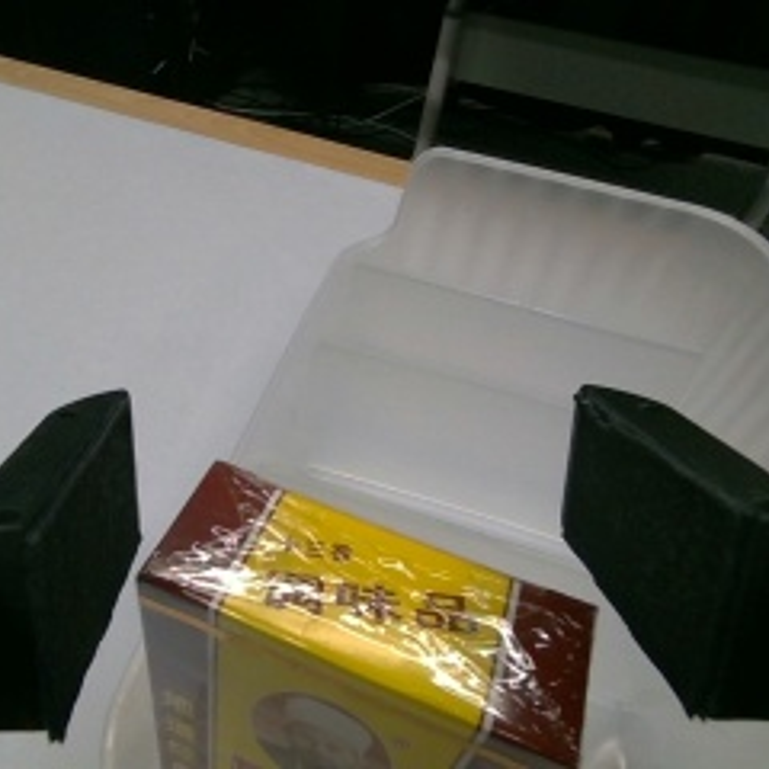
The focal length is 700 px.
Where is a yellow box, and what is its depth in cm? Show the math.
Location: (357, 652)
Edge pixels: (145, 615), (594, 615)
Span in the image = 594 - 145 = 449 px
Physical span ≈ 6.2 cm
Distance = focal length * physical span / span in the image = 700 * 6.2 / 449 = 9.7 cm
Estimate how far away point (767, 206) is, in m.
1.56
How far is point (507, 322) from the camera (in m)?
0.25
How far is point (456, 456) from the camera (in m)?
0.27
